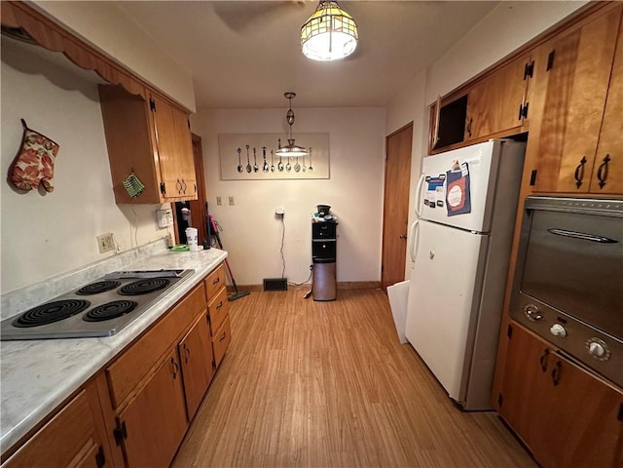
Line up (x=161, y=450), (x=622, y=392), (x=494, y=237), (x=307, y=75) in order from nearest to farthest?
(x=622, y=392), (x=161, y=450), (x=494, y=237), (x=307, y=75)

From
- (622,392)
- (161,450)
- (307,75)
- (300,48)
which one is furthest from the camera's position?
(307,75)

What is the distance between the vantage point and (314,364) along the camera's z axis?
2.12 meters

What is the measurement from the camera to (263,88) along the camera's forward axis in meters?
2.56

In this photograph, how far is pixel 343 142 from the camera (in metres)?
3.35

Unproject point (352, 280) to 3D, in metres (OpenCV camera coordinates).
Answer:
(0.60, 0.67, 3.70)

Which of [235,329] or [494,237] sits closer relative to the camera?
[494,237]

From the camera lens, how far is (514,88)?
55.6 inches

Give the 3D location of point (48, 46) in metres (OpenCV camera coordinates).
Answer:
(-1.08, -0.77, 1.05)

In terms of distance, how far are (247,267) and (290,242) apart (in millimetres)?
717

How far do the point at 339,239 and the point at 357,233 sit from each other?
0.27 metres

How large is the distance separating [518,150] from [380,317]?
6.86ft

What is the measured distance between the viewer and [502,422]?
1.56 m

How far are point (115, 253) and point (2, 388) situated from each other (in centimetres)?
113

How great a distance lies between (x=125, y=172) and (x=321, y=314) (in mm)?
2304

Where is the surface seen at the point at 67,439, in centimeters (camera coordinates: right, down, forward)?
(-70, 59, 73)

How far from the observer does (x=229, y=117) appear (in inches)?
129

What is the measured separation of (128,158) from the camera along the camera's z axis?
1.67m

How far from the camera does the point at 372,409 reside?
1.68 metres

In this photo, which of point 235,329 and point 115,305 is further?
point 235,329

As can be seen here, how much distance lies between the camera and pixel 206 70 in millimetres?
2146

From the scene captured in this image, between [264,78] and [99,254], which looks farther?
[264,78]

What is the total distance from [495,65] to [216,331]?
101 inches
